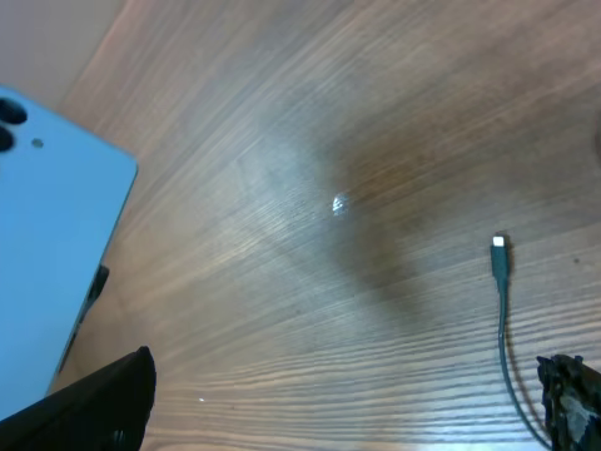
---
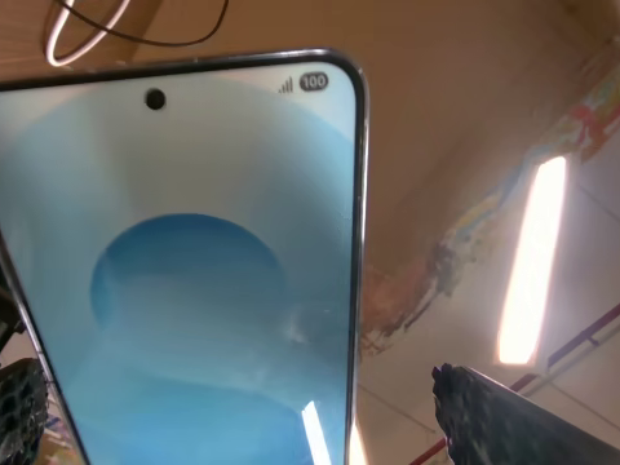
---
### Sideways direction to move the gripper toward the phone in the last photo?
Left.

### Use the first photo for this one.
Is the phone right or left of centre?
Left.

